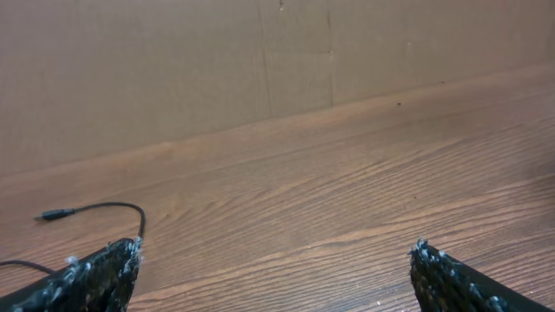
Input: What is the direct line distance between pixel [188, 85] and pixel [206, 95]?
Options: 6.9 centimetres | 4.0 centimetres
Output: 4.0 centimetres
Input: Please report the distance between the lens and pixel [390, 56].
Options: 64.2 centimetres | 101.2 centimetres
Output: 64.2 centimetres
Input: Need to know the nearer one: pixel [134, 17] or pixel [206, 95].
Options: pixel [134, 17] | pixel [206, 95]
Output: pixel [134, 17]
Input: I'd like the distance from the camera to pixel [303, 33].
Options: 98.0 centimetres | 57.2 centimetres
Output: 57.2 centimetres
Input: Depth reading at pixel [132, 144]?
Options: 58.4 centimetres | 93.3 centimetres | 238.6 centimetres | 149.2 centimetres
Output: 58.4 centimetres
